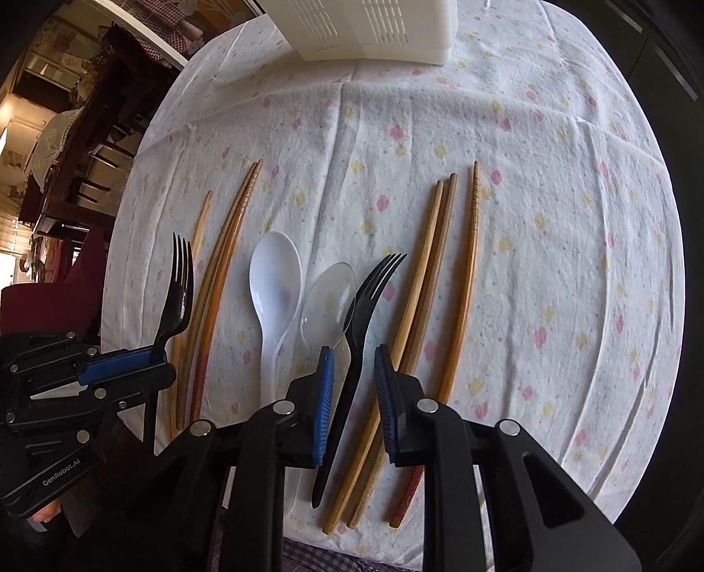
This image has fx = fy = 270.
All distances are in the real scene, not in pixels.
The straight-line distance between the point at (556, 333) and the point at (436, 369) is 70 mm.
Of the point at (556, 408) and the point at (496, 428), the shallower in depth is the point at (496, 428).
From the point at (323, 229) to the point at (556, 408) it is 170 mm.
